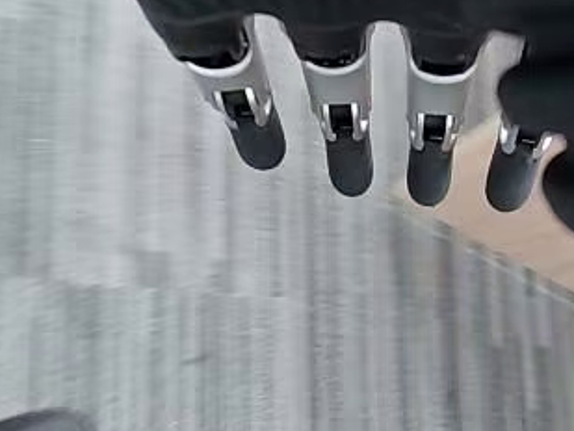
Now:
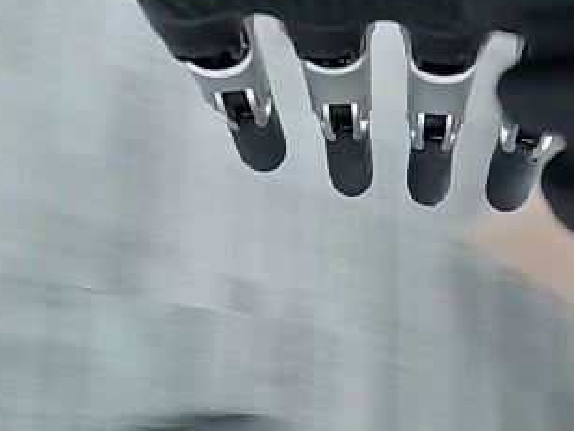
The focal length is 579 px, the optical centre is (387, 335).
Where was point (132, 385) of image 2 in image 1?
[29, 384]
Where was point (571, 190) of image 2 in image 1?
on the gripper
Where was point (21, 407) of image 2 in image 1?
out of view
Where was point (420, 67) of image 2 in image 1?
on the gripper
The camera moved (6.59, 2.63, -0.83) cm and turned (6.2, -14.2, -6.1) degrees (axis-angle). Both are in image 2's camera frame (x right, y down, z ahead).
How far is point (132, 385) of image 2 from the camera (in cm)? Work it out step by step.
In image 1: (29, 384)
Lens distortion: small
Without the rotation = (29, 384) rotated by (-6.2, 14.2, 6.1) degrees = (195, 412)
Parallax in x = 195 - 132 = 63 px
Pixels from centre = 195 - 387 = -192 px
Depth = (focal length * move right - pixels from centre * move ahead) / parallax = (579 * 6.59 - (-192) * (-0.83)) / 63 = (3815.61 - 159.36) / 63 = 3656.25 / 63 = 58.0 cm
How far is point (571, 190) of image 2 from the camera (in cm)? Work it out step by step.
In image 1: it moves with the camera, so can't triangulate
Depth: about 6.7 cm
